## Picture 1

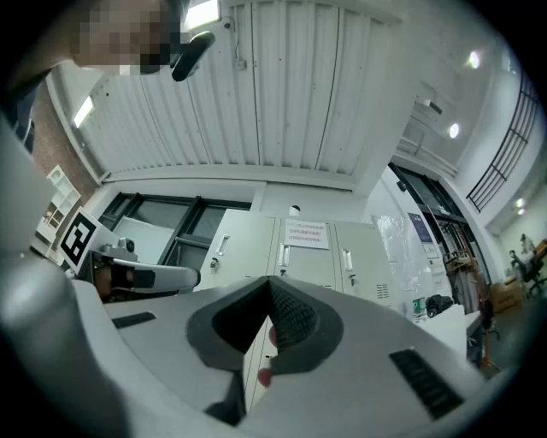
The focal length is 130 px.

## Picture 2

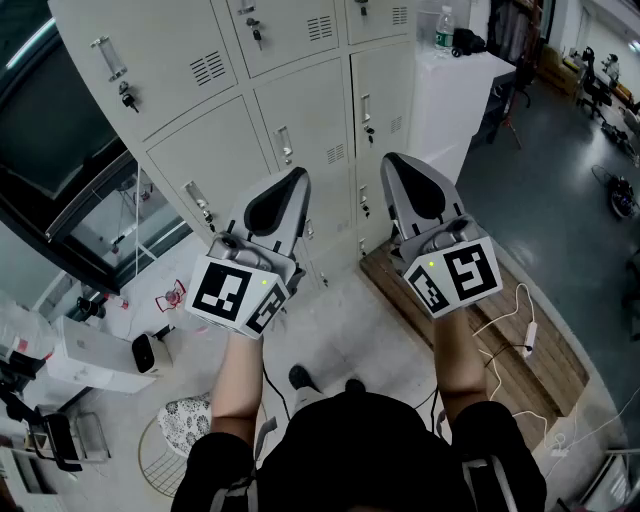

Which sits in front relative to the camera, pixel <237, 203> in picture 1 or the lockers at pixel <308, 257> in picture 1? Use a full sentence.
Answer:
Between the lockers at pixel <308, 257> in picture 1 and pixel <237, 203> in picture 1, the nearer to the camera turns out to be the lockers at pixel <308, 257> in picture 1.
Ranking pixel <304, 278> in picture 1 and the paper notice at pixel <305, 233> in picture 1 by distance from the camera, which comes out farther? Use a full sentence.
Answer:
Depth comparison of pixel <304, 278> in picture 1 and the paper notice at pixel <305, 233> in picture 1: the farther is the paper notice at pixel <305, 233> in picture 1.
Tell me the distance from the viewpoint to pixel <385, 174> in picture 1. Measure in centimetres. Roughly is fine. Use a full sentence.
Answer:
By my estimate, pixel <385, 174> in picture 1 is 183 centimetres from the camera.
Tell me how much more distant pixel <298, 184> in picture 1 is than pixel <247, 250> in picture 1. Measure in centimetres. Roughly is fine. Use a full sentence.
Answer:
Pixel <298, 184> in picture 1 is more remote from the camera than pixel <247, 250> in picture 1 by 100 centimetres.
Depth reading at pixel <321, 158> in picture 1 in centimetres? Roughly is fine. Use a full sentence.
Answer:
The range from the camera to pixel <321, 158> in picture 1 is 144 centimetres.
